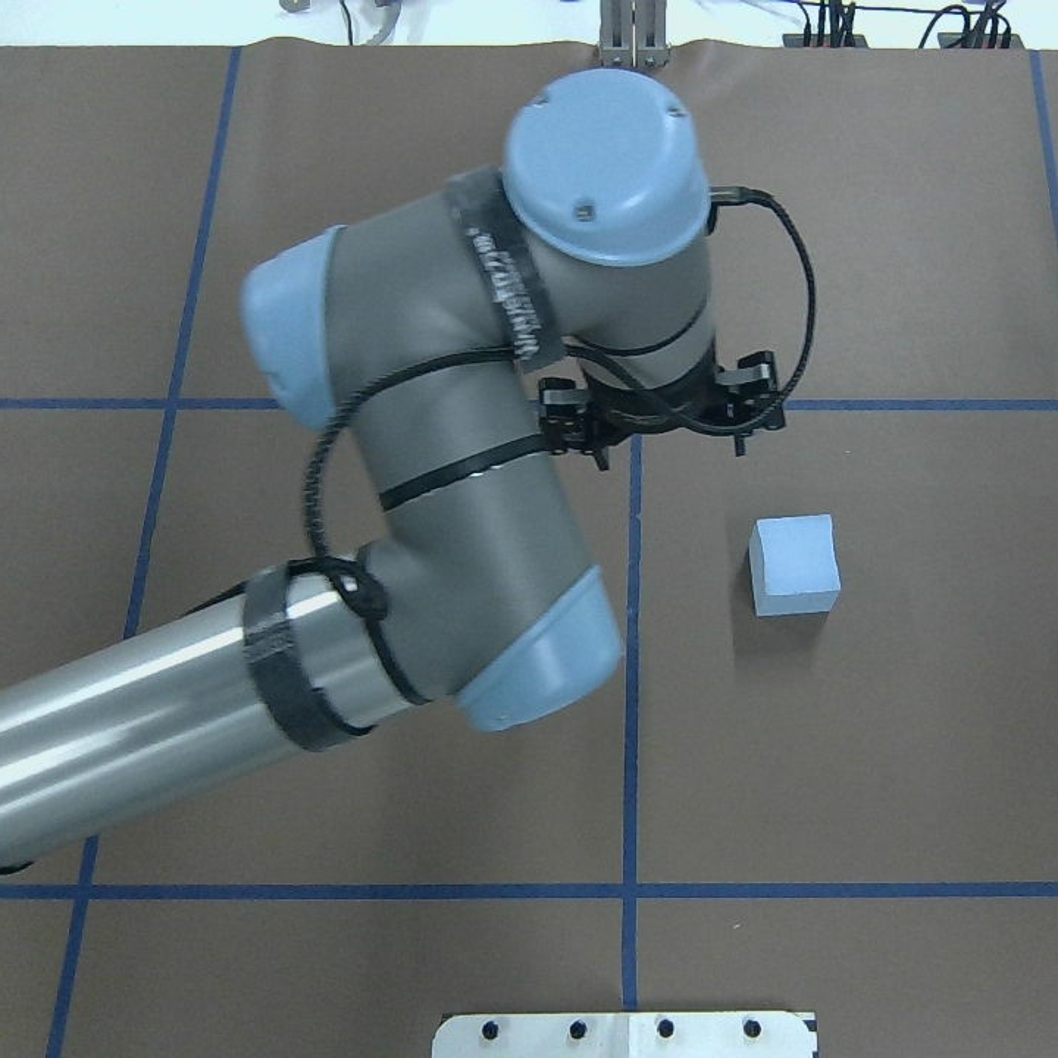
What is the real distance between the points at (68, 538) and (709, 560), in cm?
53.0
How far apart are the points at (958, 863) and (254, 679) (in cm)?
55.6
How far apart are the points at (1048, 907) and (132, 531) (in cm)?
78.1
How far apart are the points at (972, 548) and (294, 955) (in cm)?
60.9
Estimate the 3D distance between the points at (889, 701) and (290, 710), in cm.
51.9
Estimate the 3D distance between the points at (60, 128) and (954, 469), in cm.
90.4
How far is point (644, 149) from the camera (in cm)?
38.9
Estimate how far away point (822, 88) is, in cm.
102.6
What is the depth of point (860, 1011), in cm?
73.2
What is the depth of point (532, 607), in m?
0.416
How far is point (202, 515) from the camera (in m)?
0.856
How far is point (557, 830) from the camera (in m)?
0.772
